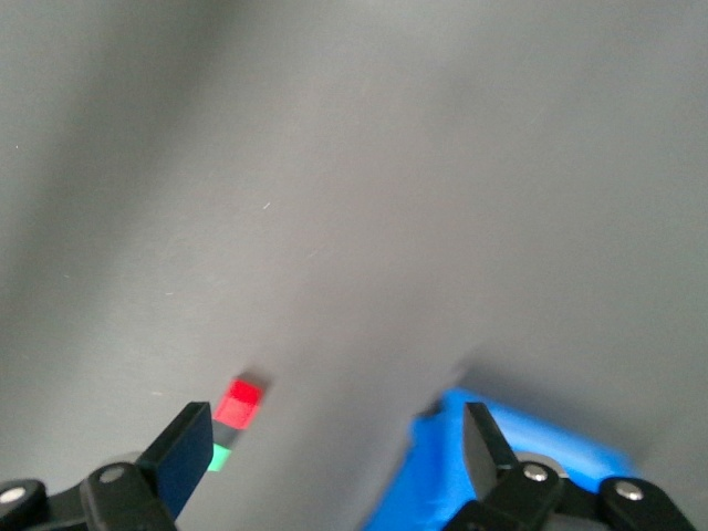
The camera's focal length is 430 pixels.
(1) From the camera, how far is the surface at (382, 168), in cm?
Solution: It's 43.7cm away.
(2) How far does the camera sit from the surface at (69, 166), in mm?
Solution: Estimated at 416mm.
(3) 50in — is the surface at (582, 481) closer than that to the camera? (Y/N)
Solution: Y
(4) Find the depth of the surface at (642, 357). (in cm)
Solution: It's roughly 51.3cm from the lens.
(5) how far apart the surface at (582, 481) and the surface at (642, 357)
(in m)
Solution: It's about 0.166m.
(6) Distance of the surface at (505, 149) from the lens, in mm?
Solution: It's 437mm away.
